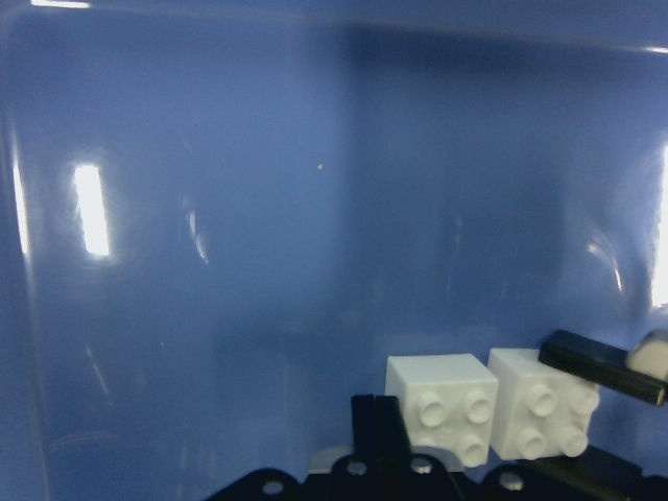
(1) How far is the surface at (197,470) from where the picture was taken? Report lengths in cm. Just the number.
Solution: 16.8
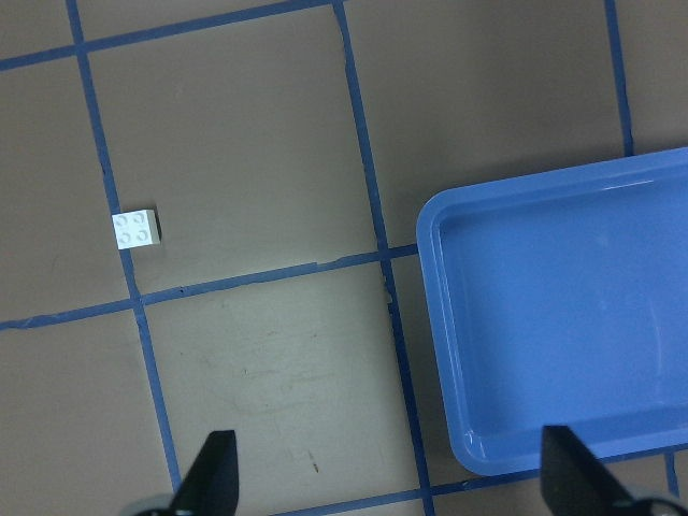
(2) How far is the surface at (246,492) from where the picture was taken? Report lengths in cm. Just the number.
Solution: 49.4
